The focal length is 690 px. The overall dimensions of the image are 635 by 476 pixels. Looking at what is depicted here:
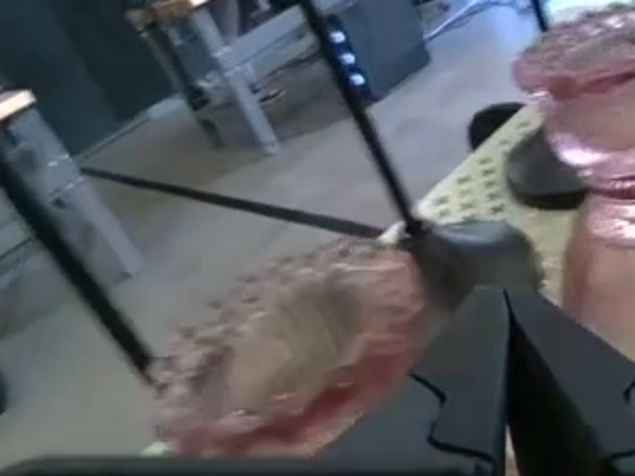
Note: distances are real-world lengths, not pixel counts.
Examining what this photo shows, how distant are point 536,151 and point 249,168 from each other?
3.479 meters

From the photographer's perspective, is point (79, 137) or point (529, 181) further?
point (79, 137)

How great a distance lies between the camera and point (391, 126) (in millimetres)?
3341

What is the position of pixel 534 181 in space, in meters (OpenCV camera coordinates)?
(0.087, -0.022, 0.265)

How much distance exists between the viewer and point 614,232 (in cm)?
15.1

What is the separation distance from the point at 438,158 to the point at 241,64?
1.357 meters

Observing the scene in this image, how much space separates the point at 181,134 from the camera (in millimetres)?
4883

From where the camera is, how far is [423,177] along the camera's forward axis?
2724mm

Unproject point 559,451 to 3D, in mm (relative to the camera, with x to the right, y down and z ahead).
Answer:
(26, 23, 71)

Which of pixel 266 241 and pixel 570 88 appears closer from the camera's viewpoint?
pixel 570 88

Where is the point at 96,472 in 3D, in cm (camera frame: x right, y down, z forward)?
(-1.1, 1.2, 3.8)

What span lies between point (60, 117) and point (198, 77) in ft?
4.544

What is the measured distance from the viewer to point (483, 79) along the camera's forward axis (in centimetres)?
332.6

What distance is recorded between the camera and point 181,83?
4.303 meters

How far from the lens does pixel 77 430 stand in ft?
7.629

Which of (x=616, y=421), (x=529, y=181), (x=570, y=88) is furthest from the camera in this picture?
(x=529, y=181)

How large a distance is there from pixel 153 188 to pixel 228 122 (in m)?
0.639

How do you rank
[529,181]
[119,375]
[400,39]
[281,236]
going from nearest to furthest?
1. [529,181]
2. [119,375]
3. [281,236]
4. [400,39]

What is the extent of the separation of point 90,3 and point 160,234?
2.384 metres

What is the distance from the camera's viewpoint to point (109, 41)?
515.9 cm

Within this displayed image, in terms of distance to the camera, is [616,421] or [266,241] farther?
[266,241]

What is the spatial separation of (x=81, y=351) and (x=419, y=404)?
2.873 metres

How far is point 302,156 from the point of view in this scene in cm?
353.6
